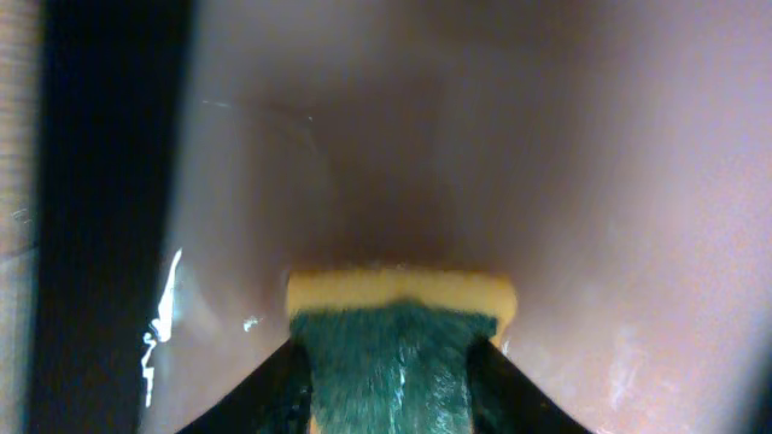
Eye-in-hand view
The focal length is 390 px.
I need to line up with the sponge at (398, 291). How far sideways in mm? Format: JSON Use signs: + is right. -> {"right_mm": 3}
